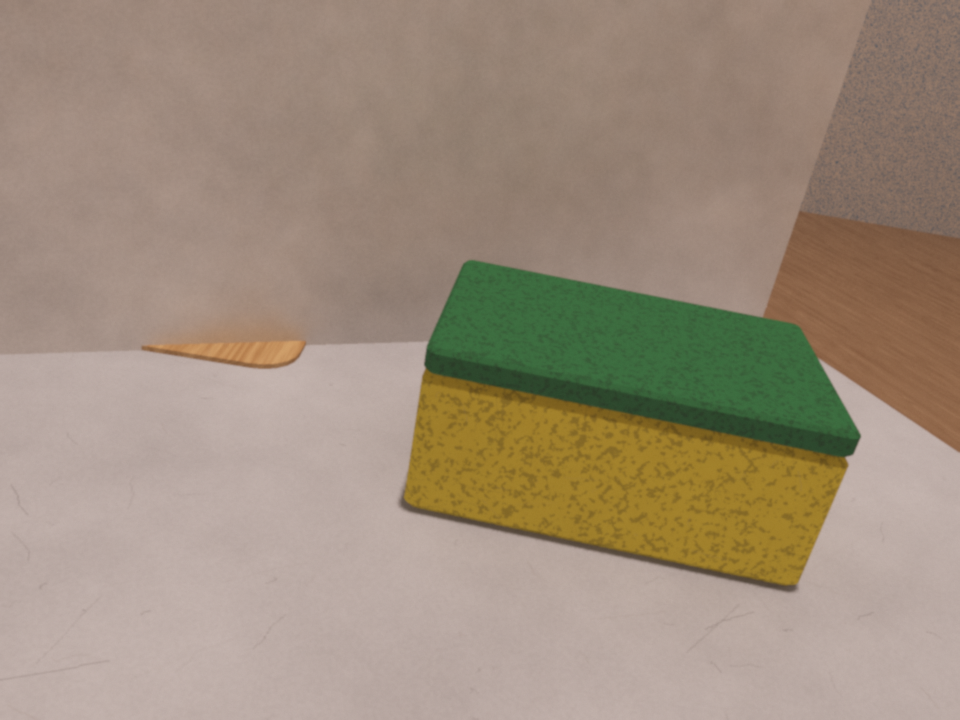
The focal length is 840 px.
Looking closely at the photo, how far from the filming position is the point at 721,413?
0.166 meters

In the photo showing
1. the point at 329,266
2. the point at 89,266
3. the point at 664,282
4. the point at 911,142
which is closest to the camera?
the point at 89,266

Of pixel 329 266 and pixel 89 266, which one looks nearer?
pixel 89 266

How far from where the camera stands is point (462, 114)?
9.19 inches

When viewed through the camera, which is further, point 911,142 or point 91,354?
point 911,142

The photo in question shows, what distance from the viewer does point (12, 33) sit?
18.5 cm

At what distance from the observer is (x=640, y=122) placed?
0.841 feet

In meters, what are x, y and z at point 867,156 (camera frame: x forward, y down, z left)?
(3.860, -0.940, -1.790)

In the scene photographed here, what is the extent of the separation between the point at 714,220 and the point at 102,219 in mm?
191

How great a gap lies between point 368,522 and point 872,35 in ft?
13.521

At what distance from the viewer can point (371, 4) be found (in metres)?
0.210

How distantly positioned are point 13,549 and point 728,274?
0.237 m

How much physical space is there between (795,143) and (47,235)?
0.231m

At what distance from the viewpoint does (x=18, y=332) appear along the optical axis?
0.707ft

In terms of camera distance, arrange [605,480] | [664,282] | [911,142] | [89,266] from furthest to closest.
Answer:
1. [911,142]
2. [664,282]
3. [89,266]
4. [605,480]

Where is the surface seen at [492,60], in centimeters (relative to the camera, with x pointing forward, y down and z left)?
(22.9, -8.2, -0.3)

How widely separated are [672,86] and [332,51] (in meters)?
0.105

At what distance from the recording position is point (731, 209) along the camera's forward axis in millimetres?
286

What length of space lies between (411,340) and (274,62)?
0.092m

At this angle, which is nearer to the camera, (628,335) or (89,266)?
(628,335)

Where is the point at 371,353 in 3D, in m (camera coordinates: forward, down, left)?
(0.251, -0.002, 0.033)

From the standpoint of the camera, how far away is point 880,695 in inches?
6.26

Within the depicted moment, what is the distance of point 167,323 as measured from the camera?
0.752 ft
